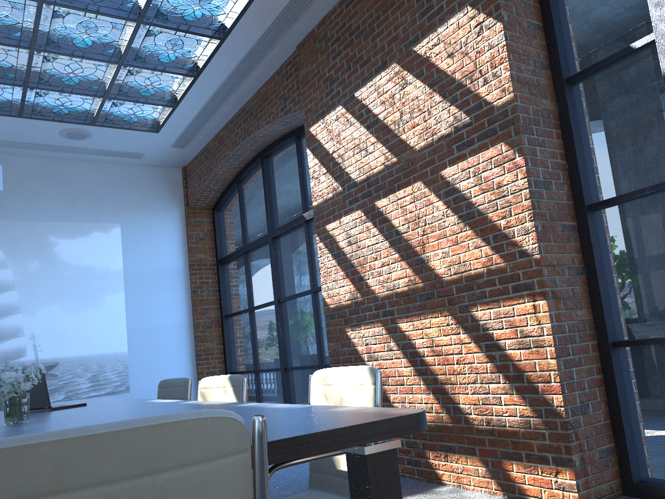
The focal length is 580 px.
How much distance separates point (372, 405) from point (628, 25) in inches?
107

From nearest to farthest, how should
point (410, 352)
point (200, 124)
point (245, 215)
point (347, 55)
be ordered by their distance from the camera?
point (410, 352)
point (347, 55)
point (200, 124)
point (245, 215)

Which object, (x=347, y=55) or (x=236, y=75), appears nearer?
(x=347, y=55)

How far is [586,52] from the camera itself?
11.6 ft

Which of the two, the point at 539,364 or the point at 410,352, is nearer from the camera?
the point at 539,364

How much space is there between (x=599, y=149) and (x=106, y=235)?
657 cm

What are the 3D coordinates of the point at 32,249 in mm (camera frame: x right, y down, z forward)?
(-3905, -303, 7482)

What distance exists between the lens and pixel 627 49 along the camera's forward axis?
3293mm

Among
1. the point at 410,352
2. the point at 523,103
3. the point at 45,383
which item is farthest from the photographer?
the point at 410,352

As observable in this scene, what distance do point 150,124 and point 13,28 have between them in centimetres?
227

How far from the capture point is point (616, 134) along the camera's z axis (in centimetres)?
339

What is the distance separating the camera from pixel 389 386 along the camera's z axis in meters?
4.50

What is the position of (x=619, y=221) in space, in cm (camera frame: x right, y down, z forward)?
(169, -30, 338)

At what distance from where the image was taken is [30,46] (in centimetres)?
520

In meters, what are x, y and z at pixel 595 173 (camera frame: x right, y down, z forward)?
(1.61, -0.60, 3.51)

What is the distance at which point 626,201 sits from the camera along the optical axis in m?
3.34

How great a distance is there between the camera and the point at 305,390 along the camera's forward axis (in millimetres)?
6614

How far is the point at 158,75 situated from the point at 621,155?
14.9 feet

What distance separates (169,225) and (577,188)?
20.8 ft

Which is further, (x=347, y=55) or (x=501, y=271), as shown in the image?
(x=347, y=55)

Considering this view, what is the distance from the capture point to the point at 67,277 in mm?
7651

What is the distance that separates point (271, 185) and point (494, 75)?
13.5 ft

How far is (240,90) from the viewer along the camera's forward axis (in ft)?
21.2
